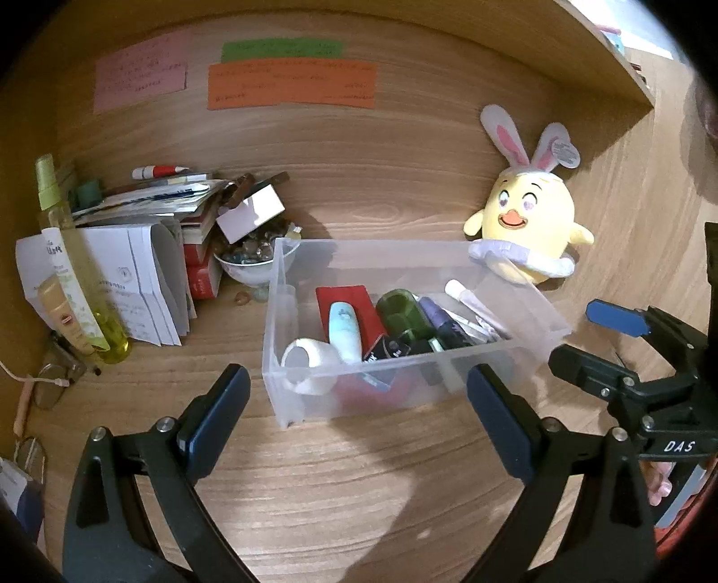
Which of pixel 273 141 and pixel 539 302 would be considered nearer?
pixel 539 302

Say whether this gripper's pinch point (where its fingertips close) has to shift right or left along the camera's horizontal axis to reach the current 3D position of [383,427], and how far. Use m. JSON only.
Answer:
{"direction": "right", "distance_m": 0.021}

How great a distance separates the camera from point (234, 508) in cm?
13.1

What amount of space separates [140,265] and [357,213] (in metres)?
0.292

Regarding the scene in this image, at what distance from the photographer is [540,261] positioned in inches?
11.69

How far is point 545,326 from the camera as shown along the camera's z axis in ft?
0.754

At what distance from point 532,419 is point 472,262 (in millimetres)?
290

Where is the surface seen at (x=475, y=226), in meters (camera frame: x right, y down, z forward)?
(0.195, -0.106, 0.425)

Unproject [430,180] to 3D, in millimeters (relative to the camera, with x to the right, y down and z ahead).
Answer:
(109, -165, 383)

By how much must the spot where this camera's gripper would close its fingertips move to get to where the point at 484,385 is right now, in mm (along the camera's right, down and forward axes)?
(49, 2, -36)

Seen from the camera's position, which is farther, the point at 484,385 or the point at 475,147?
the point at 475,147

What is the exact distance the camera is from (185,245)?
237 mm

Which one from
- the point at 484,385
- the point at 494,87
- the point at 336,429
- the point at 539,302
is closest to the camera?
the point at 484,385

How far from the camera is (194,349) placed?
23.9cm

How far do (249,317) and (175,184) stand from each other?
0.165 meters

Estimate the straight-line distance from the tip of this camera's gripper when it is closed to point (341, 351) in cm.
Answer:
6.9

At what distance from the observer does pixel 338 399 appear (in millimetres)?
179

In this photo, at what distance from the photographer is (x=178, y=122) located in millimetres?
240

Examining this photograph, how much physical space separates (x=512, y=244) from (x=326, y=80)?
1.037ft

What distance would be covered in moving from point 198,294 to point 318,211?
7.69 inches

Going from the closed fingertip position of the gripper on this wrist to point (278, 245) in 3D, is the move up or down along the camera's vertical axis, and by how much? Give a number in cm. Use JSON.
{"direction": "up", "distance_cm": 7.7}

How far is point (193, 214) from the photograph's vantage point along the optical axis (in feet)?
0.720

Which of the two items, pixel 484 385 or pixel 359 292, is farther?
pixel 359 292

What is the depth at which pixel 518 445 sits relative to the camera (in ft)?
0.208

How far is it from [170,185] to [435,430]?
1.089 ft

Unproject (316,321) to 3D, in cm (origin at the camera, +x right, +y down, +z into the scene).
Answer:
(-4.4, 3.4, 28.9)

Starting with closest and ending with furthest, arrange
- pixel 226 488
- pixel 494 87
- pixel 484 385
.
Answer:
pixel 484 385
pixel 226 488
pixel 494 87
